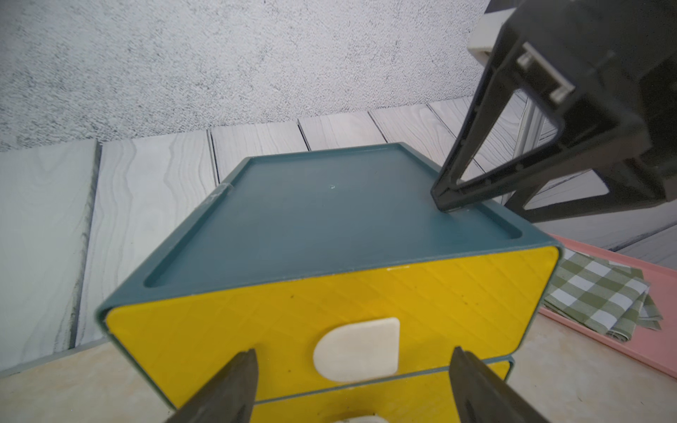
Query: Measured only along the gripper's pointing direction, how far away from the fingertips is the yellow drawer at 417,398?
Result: Approximately 19 millimetres.
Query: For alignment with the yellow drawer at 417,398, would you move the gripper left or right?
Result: Right, I think.
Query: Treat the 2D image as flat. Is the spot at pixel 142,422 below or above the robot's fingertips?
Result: In the 2D image, the spot at pixel 142,422 is below the robot's fingertips.
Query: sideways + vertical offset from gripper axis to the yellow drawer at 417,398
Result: Go 42 millimetres to the right and 62 millimetres down.
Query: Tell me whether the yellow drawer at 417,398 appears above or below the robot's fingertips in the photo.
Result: The yellow drawer at 417,398 appears below the robot's fingertips in the photo.
